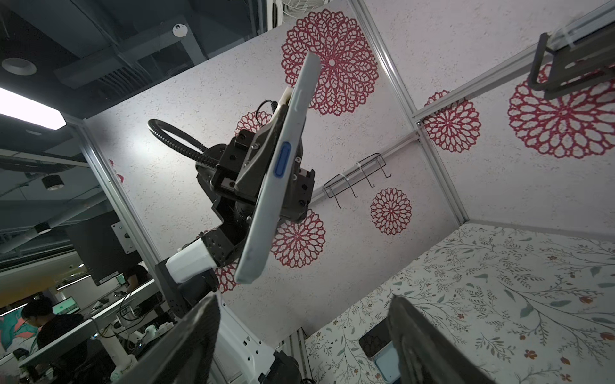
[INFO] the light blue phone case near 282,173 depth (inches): 4.2
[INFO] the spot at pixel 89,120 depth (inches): 27.0
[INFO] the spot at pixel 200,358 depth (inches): 3.2
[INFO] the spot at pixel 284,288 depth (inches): 30.2
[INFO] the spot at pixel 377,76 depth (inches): 33.2
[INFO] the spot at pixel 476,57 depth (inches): 22.3
